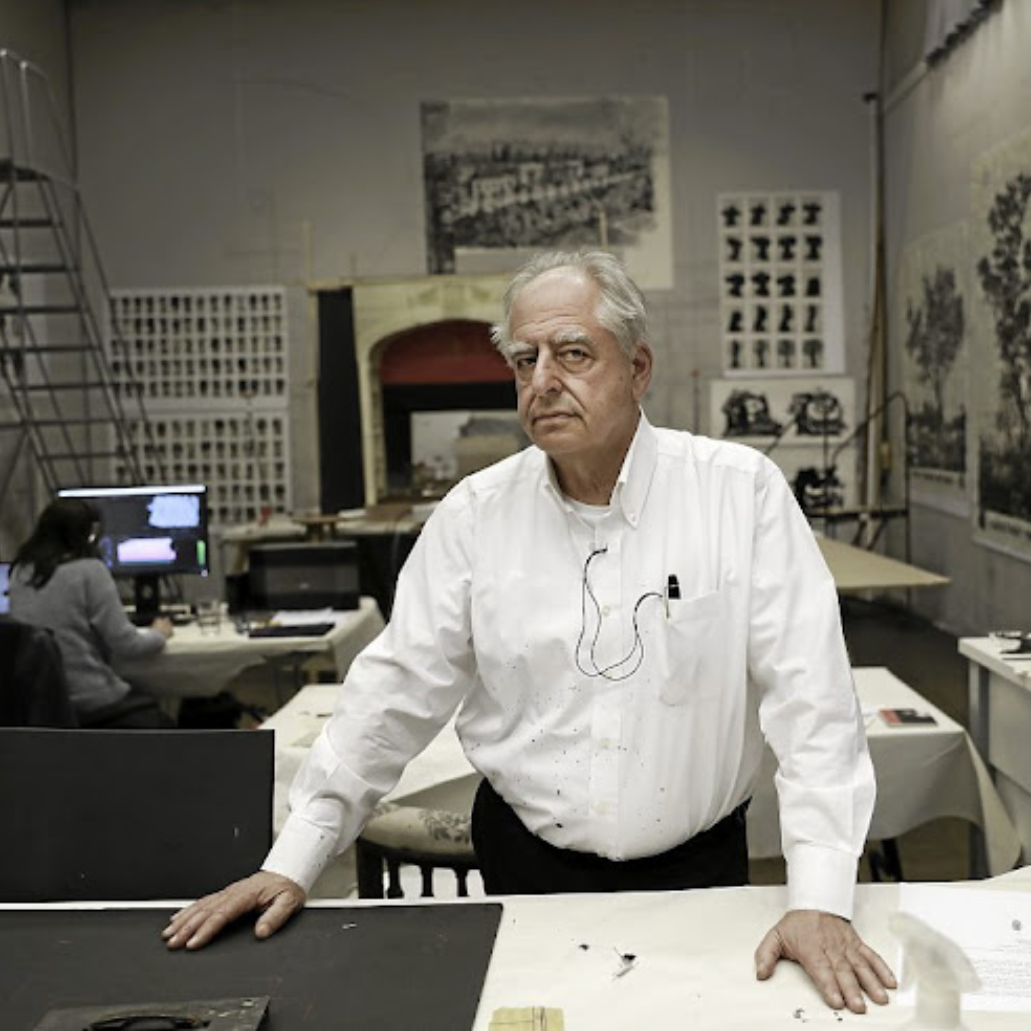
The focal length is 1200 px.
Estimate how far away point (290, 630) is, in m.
4.57
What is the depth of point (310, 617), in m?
4.85
